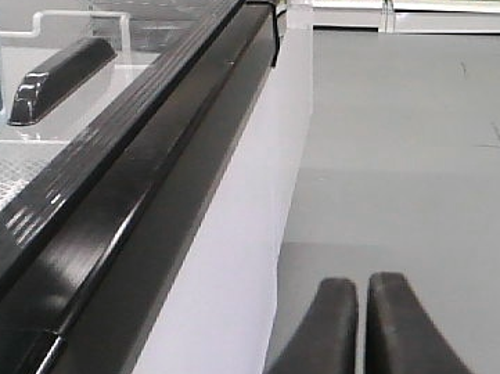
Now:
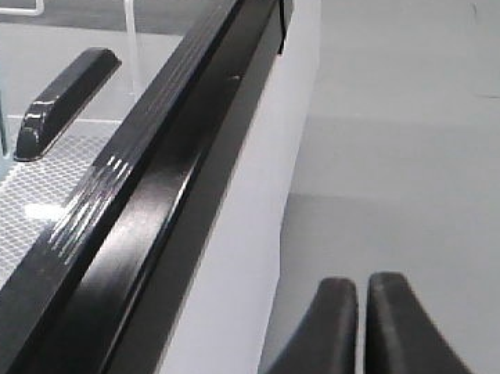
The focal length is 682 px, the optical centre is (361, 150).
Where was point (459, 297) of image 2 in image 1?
[462, 337]
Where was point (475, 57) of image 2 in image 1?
[467, 110]
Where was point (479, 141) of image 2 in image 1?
[475, 188]
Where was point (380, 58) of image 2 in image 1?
[372, 113]
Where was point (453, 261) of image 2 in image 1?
[455, 302]
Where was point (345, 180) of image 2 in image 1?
[342, 228]
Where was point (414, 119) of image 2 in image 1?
[409, 168]
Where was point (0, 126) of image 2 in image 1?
out of view
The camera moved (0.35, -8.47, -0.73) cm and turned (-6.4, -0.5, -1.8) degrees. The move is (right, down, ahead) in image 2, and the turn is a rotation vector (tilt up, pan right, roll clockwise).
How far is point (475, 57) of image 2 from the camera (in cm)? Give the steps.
Same point in image 1: (467, 110)
Lens distortion: small
Corrected for the turn = (467, 110) rotated by (6.4, 0.5, 1.8) degrees = (477, 36)
Parallax in y = 36 - 57 = -21 px
Pixels from centre = 36 - 150 = -114 px
Depth = (focal length × move down - pixels from centre × move ahead) / parallax = (682 × (-8.47) - (-114) × (-0.73)) / (-21) = (-5776.54 - 83.22) / (-21) = -5859.76 / (-21) = 279.0 cm
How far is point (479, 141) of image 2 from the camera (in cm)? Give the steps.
Same point in image 1: (475, 188)
Lens distortion: small
Corrected for the turn = (475, 188) rotated by (6.4, 0.5, 1.8) degrees = (481, 115)
Parallax in y = 115 - 141 = -26 px
Pixels from centre = 115 - 150 = -35 px
Depth = (focal length × move down - pixels from centre × move ahead) / parallax = (682 × (-8.47) - (-35) × (-0.73)) / (-26) = (-5776.54 - 25.55) / (-26) = -5802.09 / (-26) = 223.2 cm
